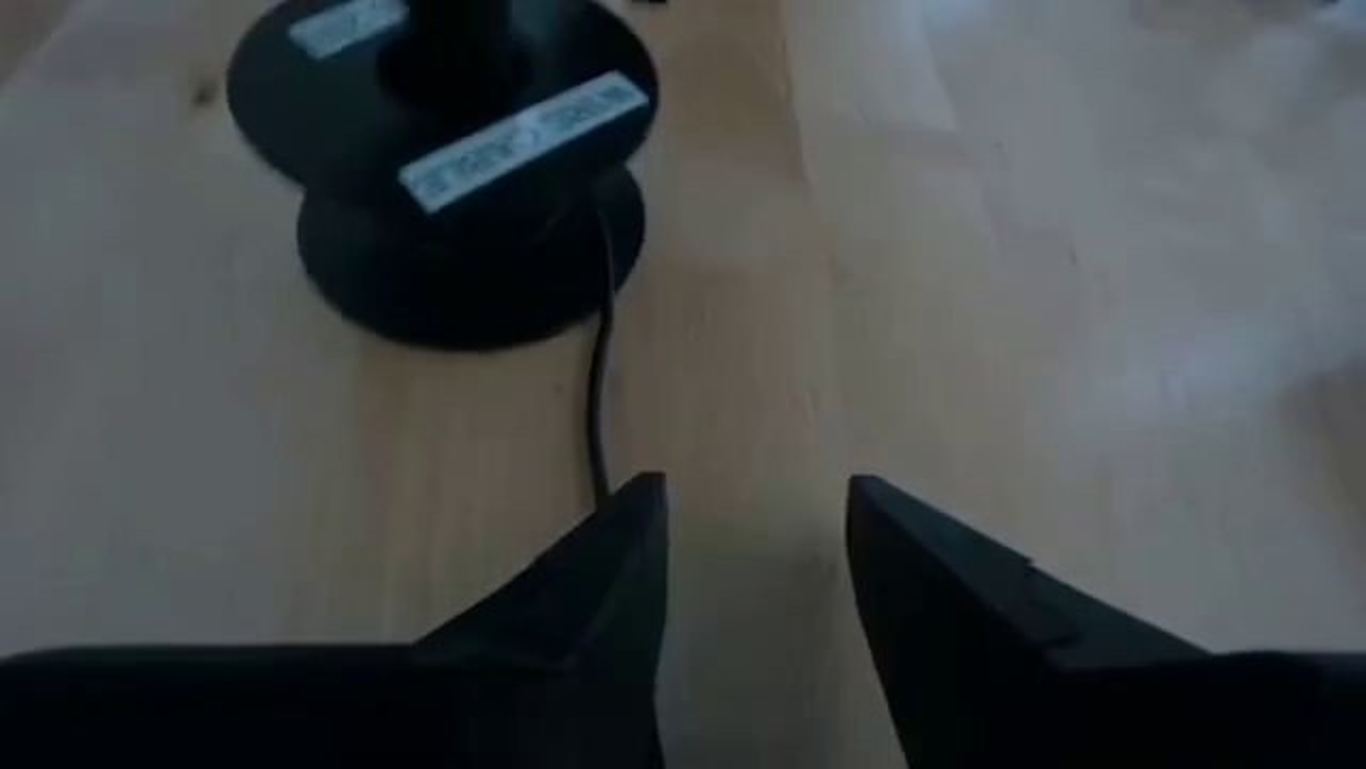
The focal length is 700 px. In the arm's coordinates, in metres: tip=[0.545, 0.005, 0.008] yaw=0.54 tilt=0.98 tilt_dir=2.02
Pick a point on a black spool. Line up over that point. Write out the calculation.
Black spool: at (477, 274)
Going straight down, the gripper lands at: (755, 513)
Offset right in the picture ≈ -0.051 m
Offset up in the picture ≈ 0.042 m
Picture right, in the arm's axes = (cos(yaw), sin(yaw)) = (cos(0.54), sin(0.54)) = (0.858, 0.514)
Picture up, in the arm's axes = (-sin(yaw), cos(yaw)) = (-0.514, 0.858)
Move = offset right * picture right + offset up * picture up = -0.051 * (0.858, 0.514) + 0.042 * (-0.514, 0.858) = (-0.065, 0.010) m
New position = tip + move = (0.545, 0.005) + (-0.065, 0.010) = (0.480, 0.015) m
Length of the move = sqrt((-0.065)^2 + 0.010^2) = 0.066 m
Lined up already (within 0.02 m)? 0.066 >= 0.02, so no
